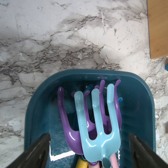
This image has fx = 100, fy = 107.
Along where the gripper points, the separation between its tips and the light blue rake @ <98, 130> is 19 mm.
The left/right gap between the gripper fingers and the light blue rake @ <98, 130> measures 13 mm right.
